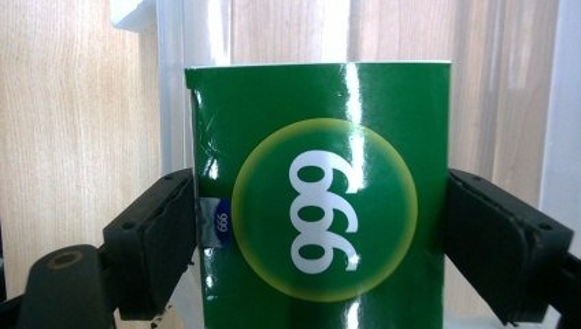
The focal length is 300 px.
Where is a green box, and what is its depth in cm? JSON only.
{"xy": [321, 136], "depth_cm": 8.1}
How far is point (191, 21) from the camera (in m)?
0.19
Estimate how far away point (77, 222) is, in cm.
19.8
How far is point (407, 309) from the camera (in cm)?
8.8
